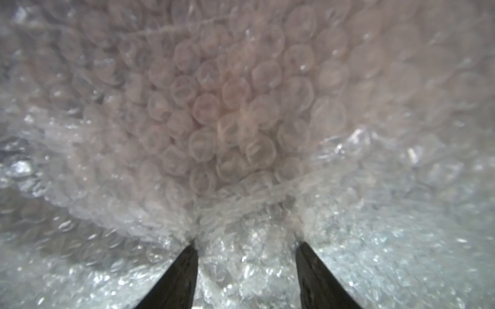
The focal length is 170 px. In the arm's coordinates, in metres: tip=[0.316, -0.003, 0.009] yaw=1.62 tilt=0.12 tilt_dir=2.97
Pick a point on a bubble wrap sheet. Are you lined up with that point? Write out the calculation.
Bubble wrap sheet: pixel (246, 127)
Spot straight below the gripper: (247, 252)
Error right in the image ≈ -0.001 m
Error up in the image ≈ 0.065 m
Image right, in the arm's axes = (cos(yaw), sin(yaw)) = (cos(1.62), sin(1.62)) = (-0.049, 0.999)
Image up, in the arm's axes = (-sin(yaw), cos(yaw)) = (-0.999, -0.049)
Move = error right * image right + error up * image up = -0.001 * (-0.049, 0.999) + 0.065 * (-0.999, -0.049) = (-0.065, -0.004) m
Goal = tip + move = (0.316, -0.003) + (-0.065, -0.004) = (0.251, -0.007) m
Distance to move = sqrt((-0.065)^2 + (-0.004)^2) = 0.065 m
Lined up (within 0.02 m)? 0.065 >= 0.02, so no
